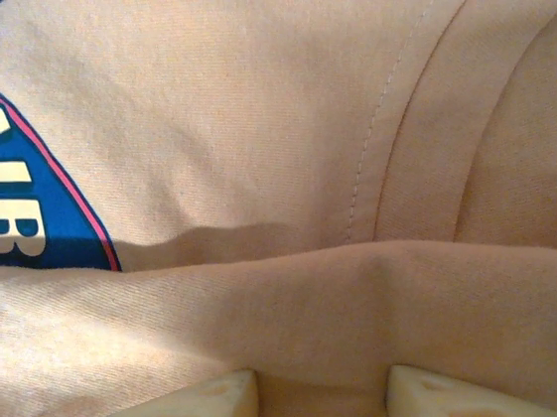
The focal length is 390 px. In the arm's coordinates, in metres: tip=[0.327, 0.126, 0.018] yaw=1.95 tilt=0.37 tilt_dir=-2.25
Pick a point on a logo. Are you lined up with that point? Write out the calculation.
Logo: at (52, 228)
Spot straight below the gripper: (325, 385)
Offset right in the picture ≈ -0.069 m
Offset up in the picture ≈ 0.038 m
Picture right, in the arm's axes = (cos(yaw), sin(yaw)) = (cos(1.95), sin(1.95)) = (-0.370, 0.929)
Picture up, in the arm's axes = (-sin(yaw), cos(yaw)) = (-0.929, -0.370)
Move = offset right × picture right + offset up × picture up = -0.069 × (-0.370, 0.929) + 0.038 × (-0.929, -0.370) = (-0.010, -0.078) m
New position = tip + move = (0.327, 0.126) + (-0.010, -0.078) = (0.317, 0.048) m
Length of the move = √((-0.010)² + (-0.078)²) = 0.079 m
Lined up (within 0.02 m)? 0.079 ≥ 0.02, so no
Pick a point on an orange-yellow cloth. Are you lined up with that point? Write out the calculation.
Orange-yellow cloth: at (339, 191)
Spot straight below the gripper: (325, 385)
Offset right in the picture ≈ 0.002 m
Offset up in the picture ≈ 0.046 m
Picture right, in the arm's axes = (cos(yaw), sin(yaw)) = (cos(1.95), sin(1.95)) = (-0.370, 0.929)
Picture up, in the arm's axes = (-sin(yaw), cos(yaw)) = (-0.929, -0.370)
Move = offset right × picture right + offset up × picture up = 0.002 × (-0.370, 0.929) + 0.046 × (-0.929, -0.370) = (-0.043, -0.015) m
New position = tip + move = (0.327, 0.126) + (-0.043, -0.015) = (0.284, 0.111) m
Length of the move = √((-0.043)² + (-0.015)²) = 0.046 m
Lined up (within 0.02 m)? 0.046 ≥ 0.02, so no
